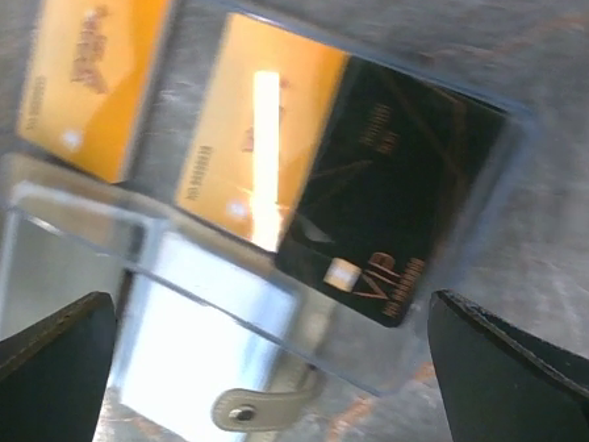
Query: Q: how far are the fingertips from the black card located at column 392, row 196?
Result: About 74mm.
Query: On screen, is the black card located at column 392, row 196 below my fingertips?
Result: No.
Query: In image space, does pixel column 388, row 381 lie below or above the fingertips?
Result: Below.
